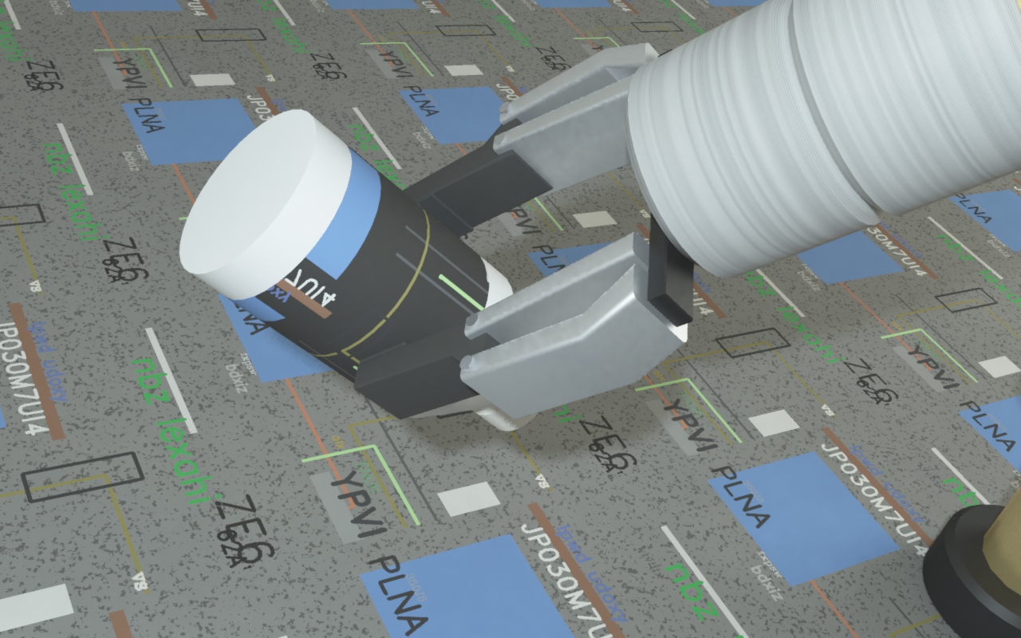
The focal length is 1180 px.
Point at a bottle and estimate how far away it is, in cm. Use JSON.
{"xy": [333, 252], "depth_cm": 35.2}
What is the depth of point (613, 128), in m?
0.369
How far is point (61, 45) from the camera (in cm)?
88.6
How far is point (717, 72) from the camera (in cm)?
30.0
